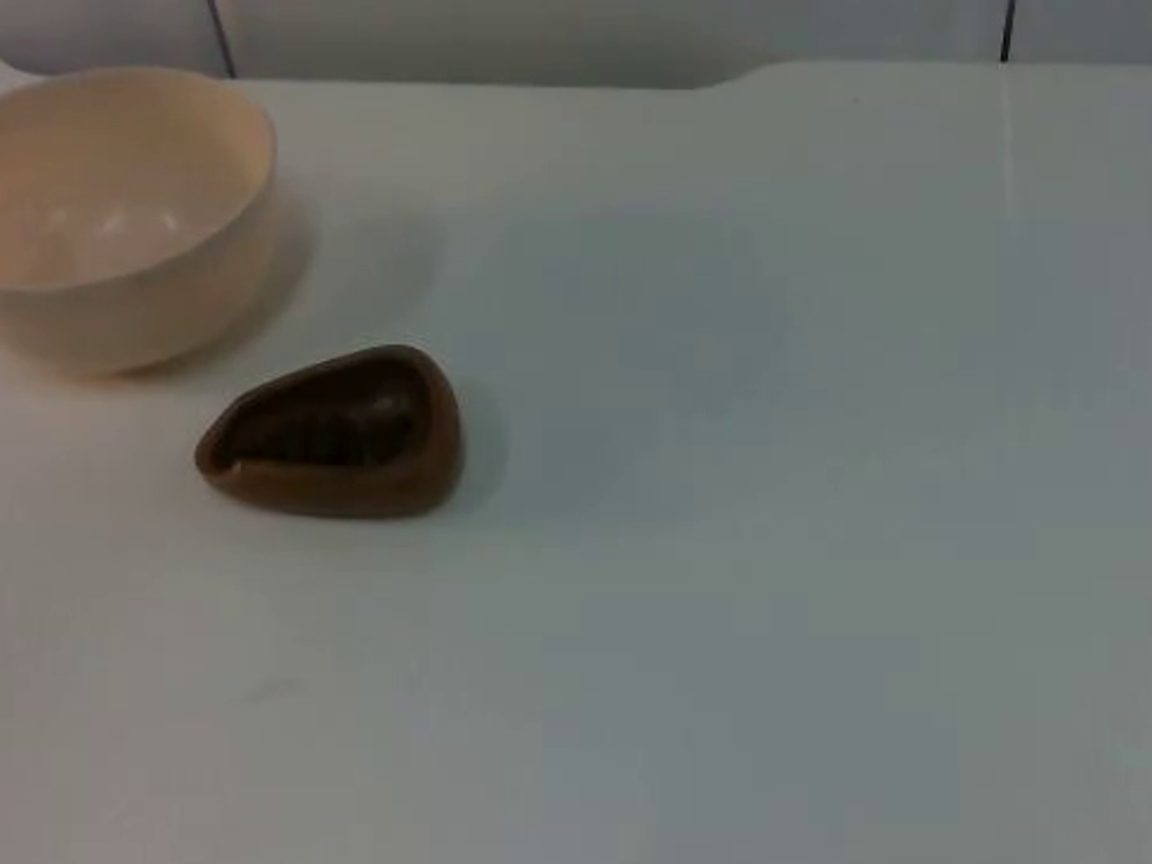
**Question:** For someone standing behind the camera and looking the same way, is the beige bowl at (126, 218) to their right or left?
(A) left (B) right
**Answer:** A

**Question:** Is the beige bowl at (126, 218) farther from the left or right edge of the photo?
(A) left (B) right
**Answer:** B

